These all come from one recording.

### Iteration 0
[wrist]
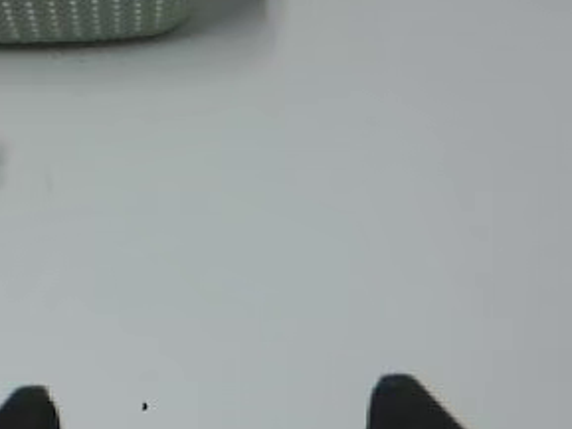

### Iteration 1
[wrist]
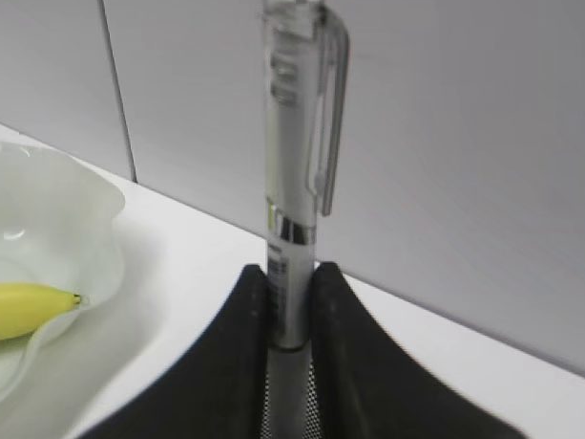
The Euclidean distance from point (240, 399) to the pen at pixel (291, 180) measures 4.6 cm.
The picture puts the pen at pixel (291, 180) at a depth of 9.9 cm.
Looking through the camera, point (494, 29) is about 20.3 cm away.
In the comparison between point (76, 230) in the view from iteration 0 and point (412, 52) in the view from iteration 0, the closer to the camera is point (76, 230) in the view from iteration 0.
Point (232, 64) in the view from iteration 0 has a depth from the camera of 49.8 cm.
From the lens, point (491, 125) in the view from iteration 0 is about 47.6 cm away.
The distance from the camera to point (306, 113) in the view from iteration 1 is 9.2 cm.
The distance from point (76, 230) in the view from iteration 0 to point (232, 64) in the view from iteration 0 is 13.0 cm.
